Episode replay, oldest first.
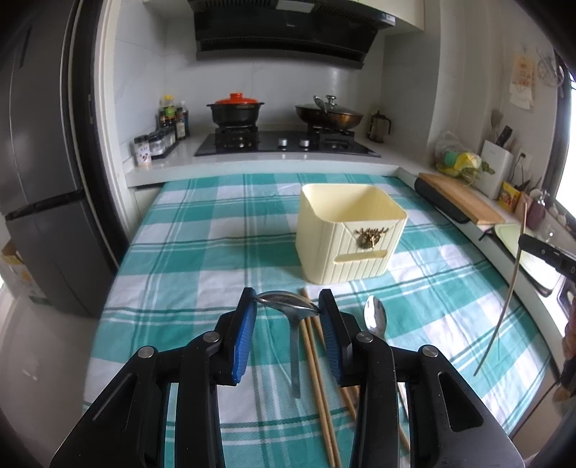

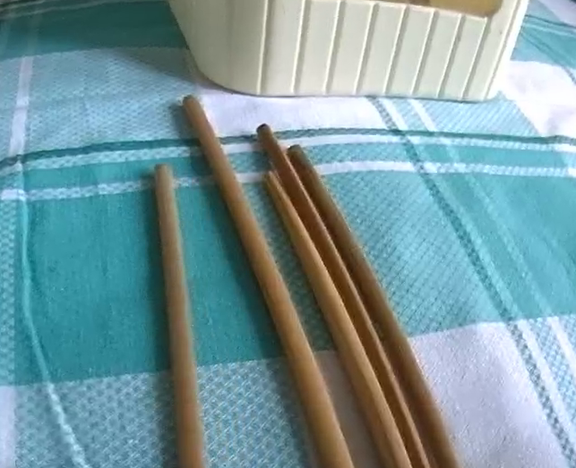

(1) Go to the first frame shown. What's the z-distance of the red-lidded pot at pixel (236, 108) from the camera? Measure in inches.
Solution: 29.9
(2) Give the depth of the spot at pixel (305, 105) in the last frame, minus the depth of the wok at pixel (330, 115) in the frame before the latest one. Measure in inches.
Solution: -21.9
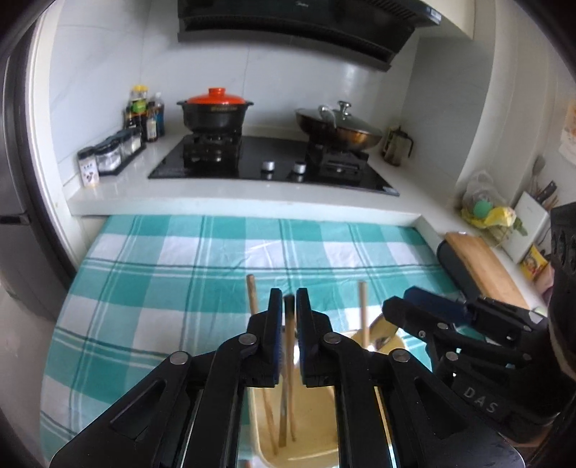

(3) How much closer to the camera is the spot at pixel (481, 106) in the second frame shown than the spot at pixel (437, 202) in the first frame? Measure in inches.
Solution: 12.7
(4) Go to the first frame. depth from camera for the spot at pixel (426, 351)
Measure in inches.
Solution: 2.4
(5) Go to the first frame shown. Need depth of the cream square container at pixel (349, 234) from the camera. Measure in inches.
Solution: 11.9
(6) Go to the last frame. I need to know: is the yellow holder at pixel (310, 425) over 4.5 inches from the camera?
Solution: yes
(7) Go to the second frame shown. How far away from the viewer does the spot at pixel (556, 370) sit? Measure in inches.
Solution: 6.3
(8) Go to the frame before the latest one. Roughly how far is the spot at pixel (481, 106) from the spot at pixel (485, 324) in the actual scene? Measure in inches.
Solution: 5.7
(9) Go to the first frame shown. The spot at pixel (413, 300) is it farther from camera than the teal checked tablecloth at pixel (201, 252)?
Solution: no
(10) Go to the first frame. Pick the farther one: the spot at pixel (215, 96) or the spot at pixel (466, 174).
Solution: spot at pixel (215, 96)
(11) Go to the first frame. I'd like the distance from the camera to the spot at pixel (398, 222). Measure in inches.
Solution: 12.1
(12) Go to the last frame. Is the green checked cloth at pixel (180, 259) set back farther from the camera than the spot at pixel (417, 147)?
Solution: no
